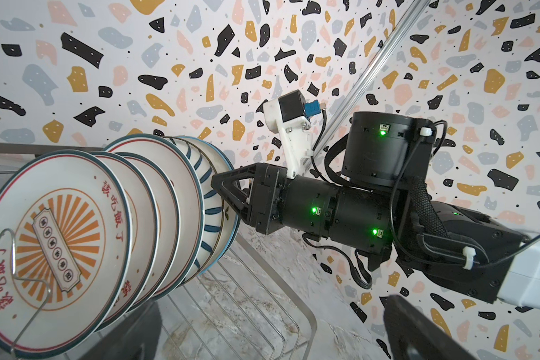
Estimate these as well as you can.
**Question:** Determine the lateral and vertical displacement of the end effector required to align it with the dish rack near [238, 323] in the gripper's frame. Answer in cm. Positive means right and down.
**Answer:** (-5.5, 29.3)

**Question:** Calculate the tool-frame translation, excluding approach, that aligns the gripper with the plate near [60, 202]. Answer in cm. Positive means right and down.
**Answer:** (-22.2, 3.9)

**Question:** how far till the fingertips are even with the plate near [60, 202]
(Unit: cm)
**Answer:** 15.0

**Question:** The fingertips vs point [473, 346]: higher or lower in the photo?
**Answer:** higher

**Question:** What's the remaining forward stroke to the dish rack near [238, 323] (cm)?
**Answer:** 19.1

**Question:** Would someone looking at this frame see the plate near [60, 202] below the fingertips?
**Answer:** no

